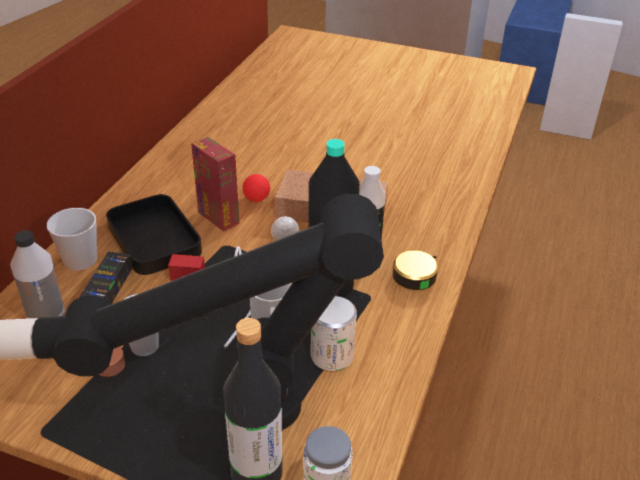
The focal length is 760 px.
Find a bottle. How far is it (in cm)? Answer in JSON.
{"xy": [253, 410], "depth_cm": 97.8}
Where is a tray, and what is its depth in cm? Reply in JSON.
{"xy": [153, 232], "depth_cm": 156.4}
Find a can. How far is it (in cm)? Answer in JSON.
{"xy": [334, 336], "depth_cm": 122.3}
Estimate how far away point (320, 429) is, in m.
1.03
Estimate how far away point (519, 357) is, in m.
2.27
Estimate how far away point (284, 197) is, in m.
1.58
